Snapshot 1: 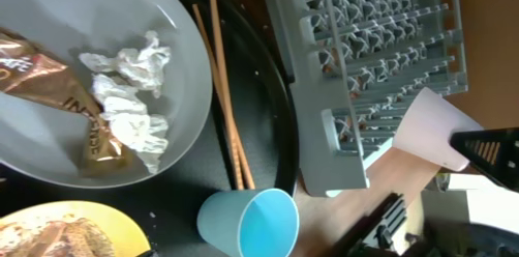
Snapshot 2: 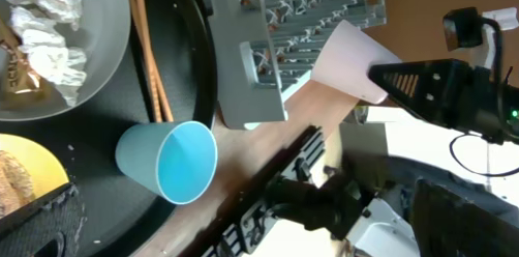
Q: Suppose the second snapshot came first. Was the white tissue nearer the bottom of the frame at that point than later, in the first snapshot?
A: no
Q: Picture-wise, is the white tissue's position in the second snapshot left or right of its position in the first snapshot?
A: left
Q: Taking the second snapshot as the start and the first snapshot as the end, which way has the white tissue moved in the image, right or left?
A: right
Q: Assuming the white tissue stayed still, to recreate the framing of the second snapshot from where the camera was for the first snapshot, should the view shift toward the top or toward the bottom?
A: toward the bottom
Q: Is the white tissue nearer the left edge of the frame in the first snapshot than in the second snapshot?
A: no
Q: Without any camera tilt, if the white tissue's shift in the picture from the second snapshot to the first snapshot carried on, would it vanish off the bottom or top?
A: bottom
